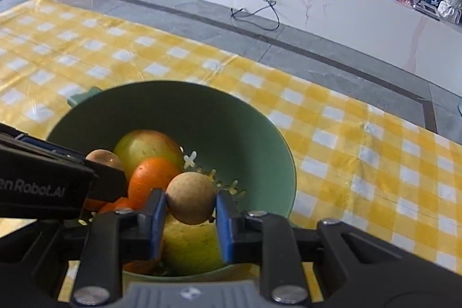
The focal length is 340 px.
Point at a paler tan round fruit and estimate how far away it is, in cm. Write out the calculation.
Pixel: (189, 197)
Edges: (185, 223), (195, 172)
Size in pixels = sqrt((195 - 185)^2 + (223 - 172)^2) = 52 px
Physical size: about 2.2 cm
Distance from the camera = focal length * physical size / size in pixels = 340 * 2.2 / 52 = 14.4 cm
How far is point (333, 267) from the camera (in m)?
0.071
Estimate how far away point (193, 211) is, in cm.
13.6
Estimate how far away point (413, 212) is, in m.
0.311
